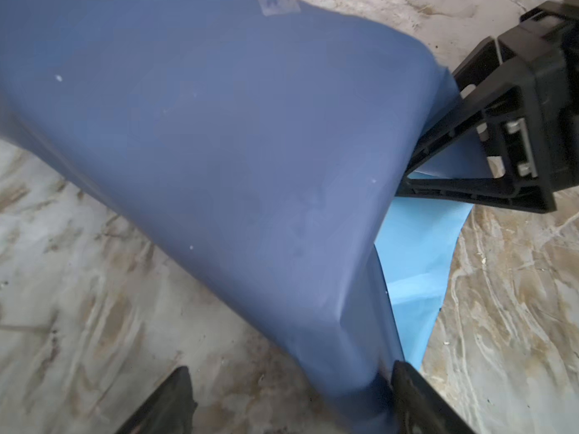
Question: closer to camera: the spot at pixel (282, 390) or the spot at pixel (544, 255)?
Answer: The spot at pixel (282, 390)

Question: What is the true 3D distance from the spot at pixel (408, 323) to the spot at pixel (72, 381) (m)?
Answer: Roughly 0.172 metres

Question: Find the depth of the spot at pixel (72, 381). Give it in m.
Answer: Roughly 0.131 metres

